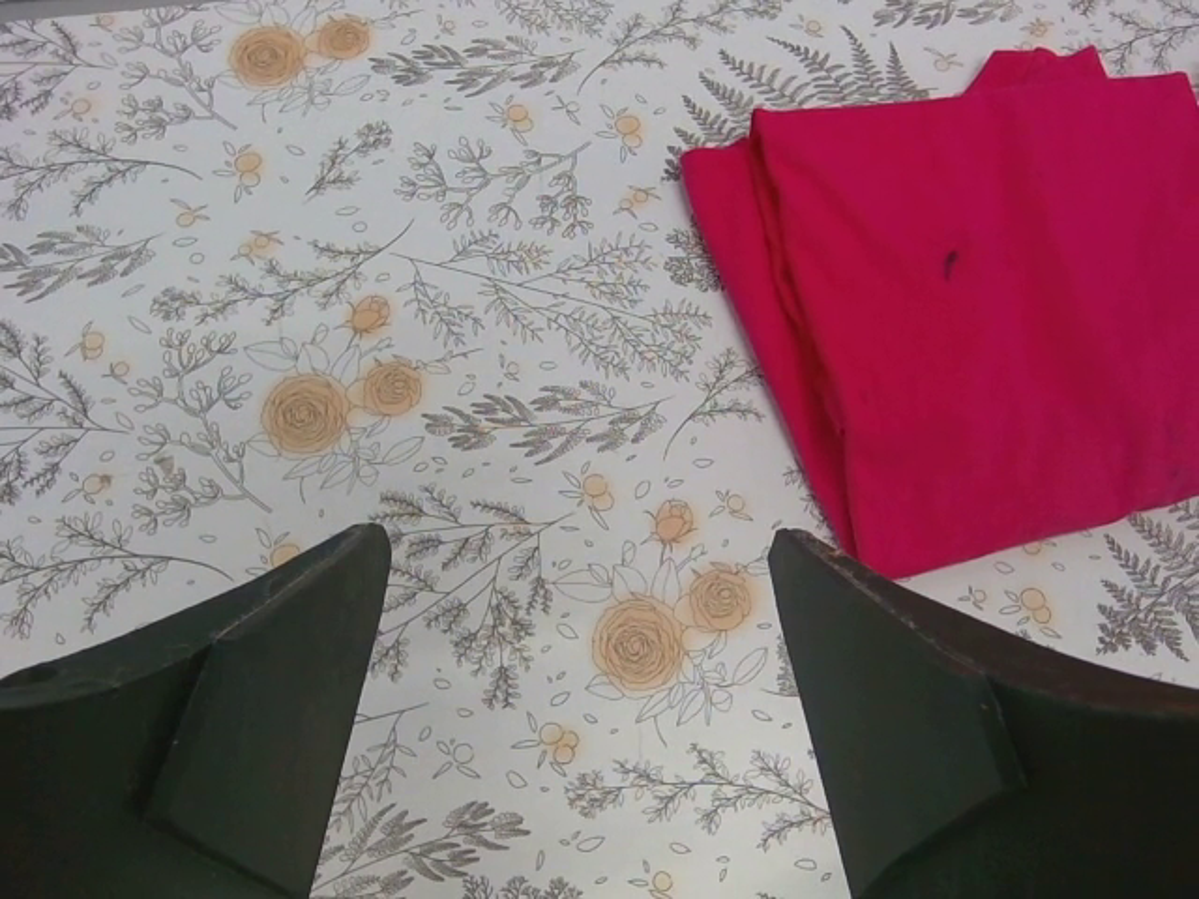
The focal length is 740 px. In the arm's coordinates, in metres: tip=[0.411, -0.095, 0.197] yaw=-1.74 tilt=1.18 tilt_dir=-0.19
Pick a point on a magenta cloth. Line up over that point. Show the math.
Magenta cloth: at (960, 276)
Where the gripper would land: (558, 620)
Gap right in the picture ≈ 0.184 m
Gap up in the picture ≈ 0.156 m
Picture right, in the arm's axes = (cos(yaw), sin(yaw)) = (cos(-1.74), sin(-1.74)) = (-0.168, -0.986)
Picture up, in the arm's axes = (-sin(yaw), cos(yaw)) = (0.986, -0.168)
Move = gap right × picture right + gap up × picture up = 0.184 × (-0.168, -0.986) + 0.156 × (0.986, -0.168) = (0.123, -0.208) m
New position = tip + move = (0.411, -0.095) + (0.123, -0.208) = (0.534, -0.303) m
Length of the move = √(0.123² + (-0.208)²) = 0.242 m
Lined up before the move (within 0.02 m)? 0.242 ≥ 0.02, so no
